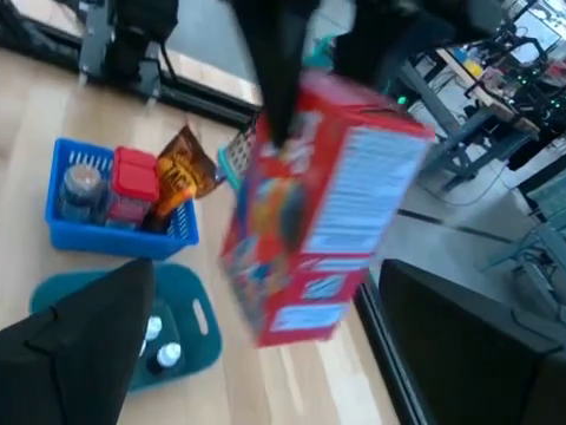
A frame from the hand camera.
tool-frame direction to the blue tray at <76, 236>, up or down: down
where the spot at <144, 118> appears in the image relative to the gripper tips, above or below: above
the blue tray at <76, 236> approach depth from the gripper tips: 0.236 m
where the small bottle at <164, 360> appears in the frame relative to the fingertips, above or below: below
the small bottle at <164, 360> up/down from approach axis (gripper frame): 0.187 m down
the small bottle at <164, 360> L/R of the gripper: left
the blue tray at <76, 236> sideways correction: 0.162 m to the left
